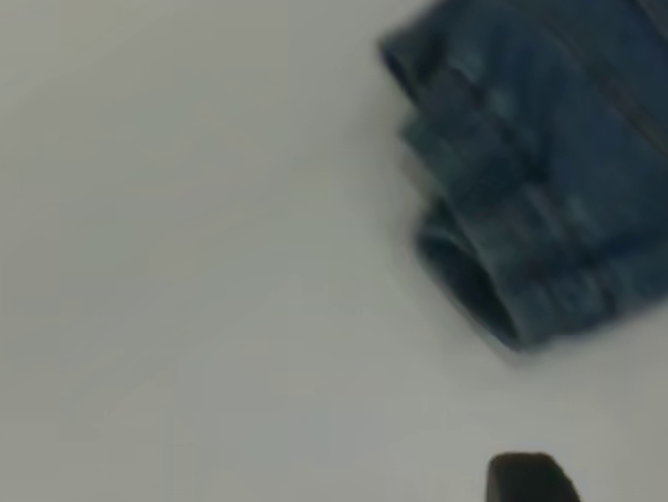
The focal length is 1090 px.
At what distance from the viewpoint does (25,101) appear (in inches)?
23.63

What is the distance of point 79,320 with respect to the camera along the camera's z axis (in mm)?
546

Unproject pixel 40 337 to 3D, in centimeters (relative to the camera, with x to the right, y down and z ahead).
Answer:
(-14.7, 4.4, 54.4)

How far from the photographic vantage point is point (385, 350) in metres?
0.525

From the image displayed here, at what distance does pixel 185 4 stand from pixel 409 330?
0.742 ft

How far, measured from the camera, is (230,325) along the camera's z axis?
0.537 m

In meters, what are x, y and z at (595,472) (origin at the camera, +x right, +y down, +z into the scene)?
(0.117, 0.100, 0.495)

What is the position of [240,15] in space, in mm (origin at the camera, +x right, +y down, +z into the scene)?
(-51, -129, 602)

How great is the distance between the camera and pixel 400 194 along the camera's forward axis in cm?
55.4

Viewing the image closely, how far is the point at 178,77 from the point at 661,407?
29.9 cm

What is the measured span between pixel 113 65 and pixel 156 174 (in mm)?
74

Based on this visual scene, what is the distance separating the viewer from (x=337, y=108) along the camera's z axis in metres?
0.576

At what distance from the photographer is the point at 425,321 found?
1.737 ft

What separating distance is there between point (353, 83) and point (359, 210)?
73 millimetres

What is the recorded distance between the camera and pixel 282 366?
52.6 centimetres

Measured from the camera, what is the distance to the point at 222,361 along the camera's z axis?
53.0 cm

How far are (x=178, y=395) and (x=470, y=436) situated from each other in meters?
0.140

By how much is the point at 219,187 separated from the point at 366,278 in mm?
92
